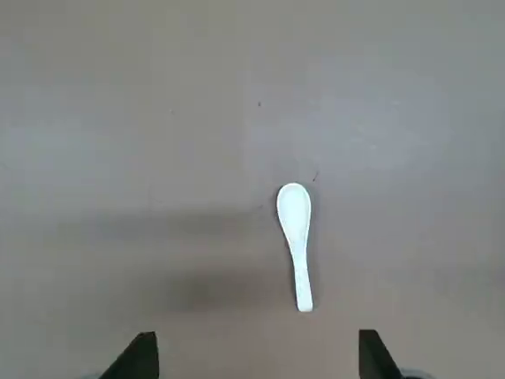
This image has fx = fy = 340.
> Is the white spoon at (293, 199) less than 96 mm from the gripper's fingertips?
no
